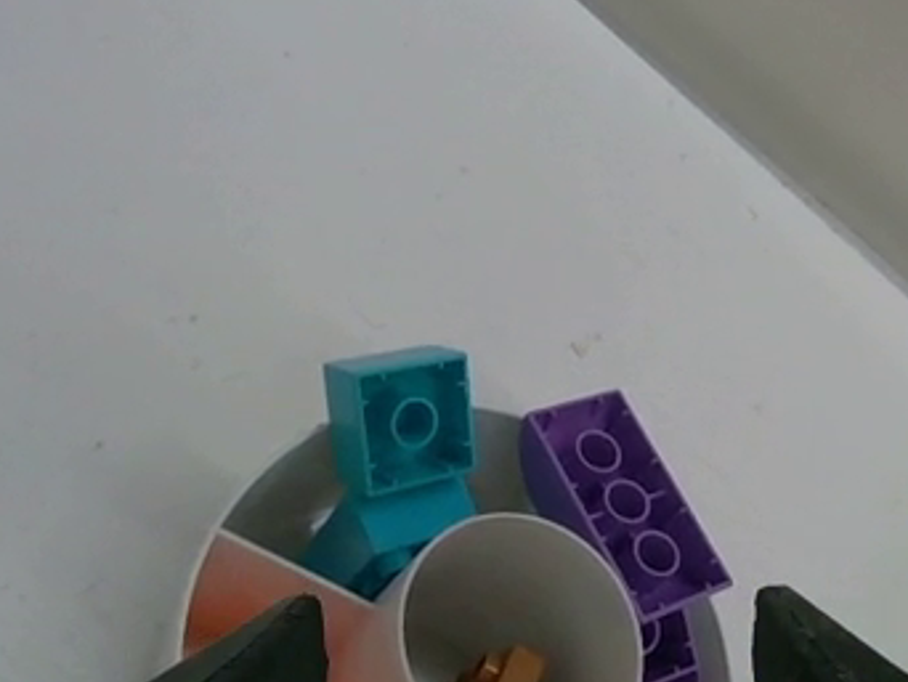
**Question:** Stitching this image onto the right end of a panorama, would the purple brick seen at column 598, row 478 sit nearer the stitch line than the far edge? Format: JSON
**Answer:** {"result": "no"}

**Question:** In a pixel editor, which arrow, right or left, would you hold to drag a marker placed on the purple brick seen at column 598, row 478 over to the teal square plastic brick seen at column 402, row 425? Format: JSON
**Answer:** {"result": "left"}

